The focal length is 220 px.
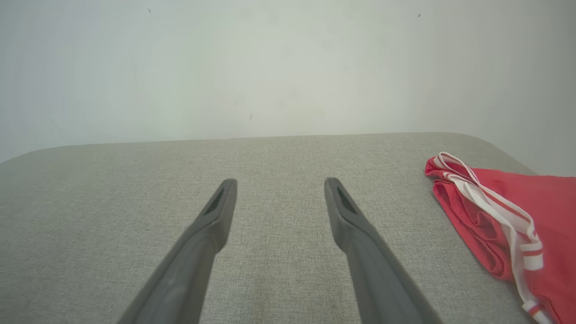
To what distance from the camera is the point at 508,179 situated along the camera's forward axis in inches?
9.29

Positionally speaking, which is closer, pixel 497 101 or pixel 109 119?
pixel 497 101

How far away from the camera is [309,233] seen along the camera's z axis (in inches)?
8.72

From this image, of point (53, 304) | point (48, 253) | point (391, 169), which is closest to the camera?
point (53, 304)

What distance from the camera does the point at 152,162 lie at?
36.2 cm

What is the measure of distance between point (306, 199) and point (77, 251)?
24.6 cm

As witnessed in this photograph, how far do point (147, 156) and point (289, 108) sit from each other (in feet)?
1.103

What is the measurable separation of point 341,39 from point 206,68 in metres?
0.316

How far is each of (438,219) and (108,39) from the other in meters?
0.741

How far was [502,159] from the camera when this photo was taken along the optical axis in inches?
13.39

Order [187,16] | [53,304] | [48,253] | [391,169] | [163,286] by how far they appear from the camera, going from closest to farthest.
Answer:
[163,286] < [53,304] < [48,253] < [391,169] < [187,16]

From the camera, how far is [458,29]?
1.476 ft

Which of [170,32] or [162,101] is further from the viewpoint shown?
[162,101]

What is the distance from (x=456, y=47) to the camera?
0.468 metres

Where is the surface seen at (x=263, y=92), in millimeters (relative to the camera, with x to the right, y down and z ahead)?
(-63, -213, 545)

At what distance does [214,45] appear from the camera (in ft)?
1.631

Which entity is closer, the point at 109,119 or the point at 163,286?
the point at 163,286

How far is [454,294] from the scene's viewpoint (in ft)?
0.550

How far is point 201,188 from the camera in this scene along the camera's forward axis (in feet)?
0.958

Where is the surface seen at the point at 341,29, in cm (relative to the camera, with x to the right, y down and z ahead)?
(11.2, -32.1, 46.8)

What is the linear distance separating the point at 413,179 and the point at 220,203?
0.272m

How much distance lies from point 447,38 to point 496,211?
0.454m

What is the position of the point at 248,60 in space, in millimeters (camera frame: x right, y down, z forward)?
(-94, -276, 509)
